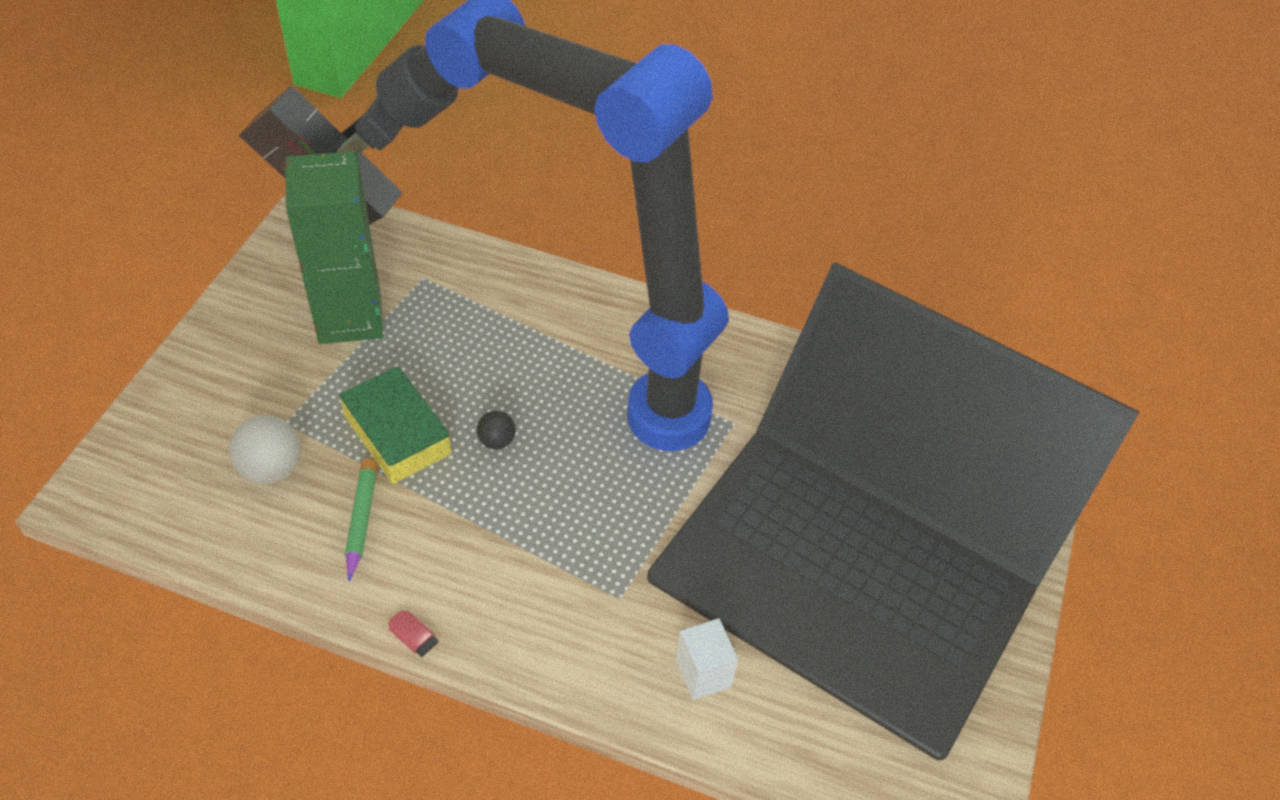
- From the camera's viewpoint, is the ball at (x=496, y=430) closer in than the block at (x=706, y=659)? Write 1 for yes and 0 for no.
- 0
- From where this photo was taken, how far away is the surface at (x=1279, y=182)?
- 8.6 ft
- Out of the surface at (x=51, y=262) and the surface at (x=495, y=683), which one is the farther away?
- the surface at (x=51, y=262)
- Of the surface at (x=441, y=352) and the surface at (x=887, y=647), which one is farther from the camera?
- the surface at (x=441, y=352)
- The surface at (x=204, y=741) from the box at (x=334, y=246), distance?
- 2.9 ft
- Give me the depth of the plug at (x=412, y=633).
- 3.6 ft
